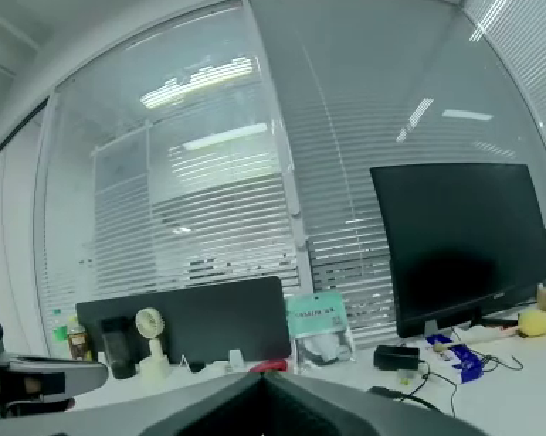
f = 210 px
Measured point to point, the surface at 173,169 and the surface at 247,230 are 371 millimeters apart.
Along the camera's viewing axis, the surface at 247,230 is 661 millimeters out.
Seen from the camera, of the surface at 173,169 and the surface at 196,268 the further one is the surface at 173,169.
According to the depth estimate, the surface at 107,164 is 811 millimeters from the camera.
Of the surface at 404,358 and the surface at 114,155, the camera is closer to the surface at 404,358.
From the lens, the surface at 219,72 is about 836 millimeters away.
